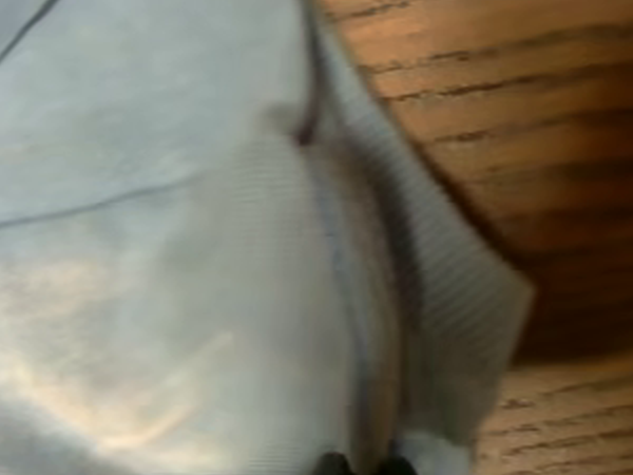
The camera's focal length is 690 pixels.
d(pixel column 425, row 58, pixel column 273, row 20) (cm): 2.3
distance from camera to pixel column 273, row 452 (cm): 11.5
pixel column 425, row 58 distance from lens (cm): 9.8
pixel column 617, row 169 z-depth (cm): 9.5
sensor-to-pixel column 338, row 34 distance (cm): 10.1
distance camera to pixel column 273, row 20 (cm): 10.0
